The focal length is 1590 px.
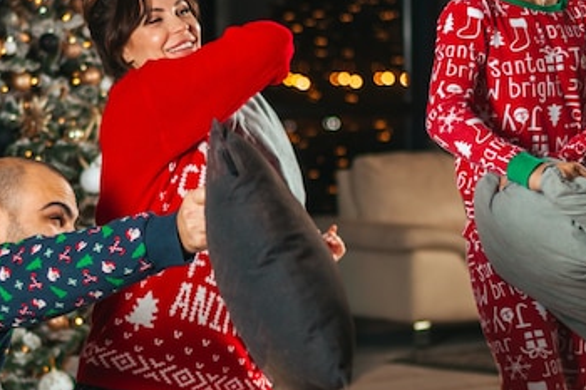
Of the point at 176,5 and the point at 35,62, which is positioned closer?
the point at 176,5

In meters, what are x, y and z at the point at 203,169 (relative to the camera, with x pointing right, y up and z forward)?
(-0.17, 0.05, 2.95)

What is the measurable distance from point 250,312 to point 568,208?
65cm

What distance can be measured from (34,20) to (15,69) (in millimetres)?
213

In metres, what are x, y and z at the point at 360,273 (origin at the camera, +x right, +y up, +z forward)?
(0.35, -0.40, 8.10)

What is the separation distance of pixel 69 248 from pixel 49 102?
2.50 m

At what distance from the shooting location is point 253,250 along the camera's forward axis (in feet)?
6.99

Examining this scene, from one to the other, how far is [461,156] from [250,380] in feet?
2.05

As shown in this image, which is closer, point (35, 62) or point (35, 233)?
point (35, 233)

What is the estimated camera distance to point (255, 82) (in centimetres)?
285

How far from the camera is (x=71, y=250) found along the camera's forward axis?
2327 millimetres

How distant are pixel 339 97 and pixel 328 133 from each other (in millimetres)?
246

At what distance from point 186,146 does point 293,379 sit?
89cm

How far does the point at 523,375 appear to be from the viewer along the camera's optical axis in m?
2.77

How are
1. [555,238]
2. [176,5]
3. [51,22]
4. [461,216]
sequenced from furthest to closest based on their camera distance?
[461,216] → [51,22] → [176,5] → [555,238]

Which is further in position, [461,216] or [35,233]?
[461,216]

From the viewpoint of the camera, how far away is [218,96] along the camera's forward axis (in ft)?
9.34

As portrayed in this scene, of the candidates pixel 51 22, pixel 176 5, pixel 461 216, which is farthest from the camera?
pixel 461 216

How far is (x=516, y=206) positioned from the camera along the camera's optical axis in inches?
103

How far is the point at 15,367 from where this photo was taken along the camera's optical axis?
15.2ft

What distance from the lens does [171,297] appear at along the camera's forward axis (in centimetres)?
294

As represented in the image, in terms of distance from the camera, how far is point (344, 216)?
27.5ft

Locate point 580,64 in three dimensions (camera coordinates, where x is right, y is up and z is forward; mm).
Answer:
(505, 230, 2821)
